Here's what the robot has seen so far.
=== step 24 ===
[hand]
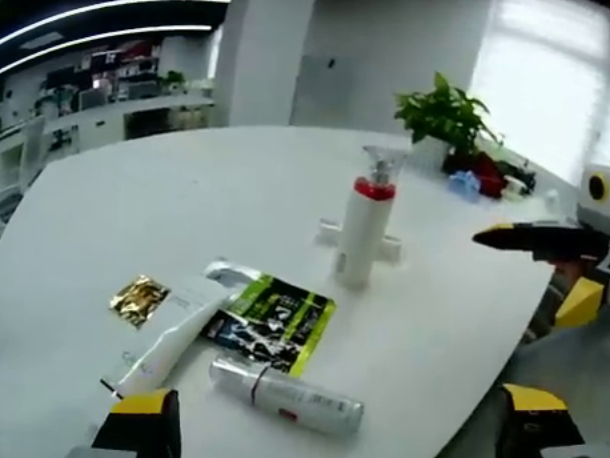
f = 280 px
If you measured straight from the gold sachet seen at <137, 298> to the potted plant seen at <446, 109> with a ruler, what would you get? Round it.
108 centimetres
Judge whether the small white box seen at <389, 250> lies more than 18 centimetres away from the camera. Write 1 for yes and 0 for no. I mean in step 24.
1
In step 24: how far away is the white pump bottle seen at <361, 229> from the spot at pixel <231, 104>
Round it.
264 centimetres
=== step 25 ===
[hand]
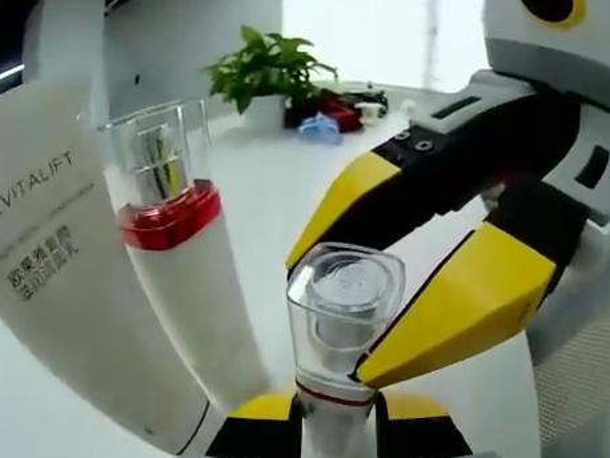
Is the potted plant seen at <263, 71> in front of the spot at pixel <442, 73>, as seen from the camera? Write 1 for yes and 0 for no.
1
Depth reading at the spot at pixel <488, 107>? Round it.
8 centimetres
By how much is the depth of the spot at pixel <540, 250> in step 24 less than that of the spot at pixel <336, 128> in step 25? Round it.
48 centimetres
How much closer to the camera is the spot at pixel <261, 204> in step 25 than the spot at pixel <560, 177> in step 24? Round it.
105 centimetres
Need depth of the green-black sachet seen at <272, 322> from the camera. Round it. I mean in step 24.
27 centimetres
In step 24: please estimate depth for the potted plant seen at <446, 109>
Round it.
89 centimetres
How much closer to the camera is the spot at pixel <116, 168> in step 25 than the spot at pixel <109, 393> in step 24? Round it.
9 centimetres
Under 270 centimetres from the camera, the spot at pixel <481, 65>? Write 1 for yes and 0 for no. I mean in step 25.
1
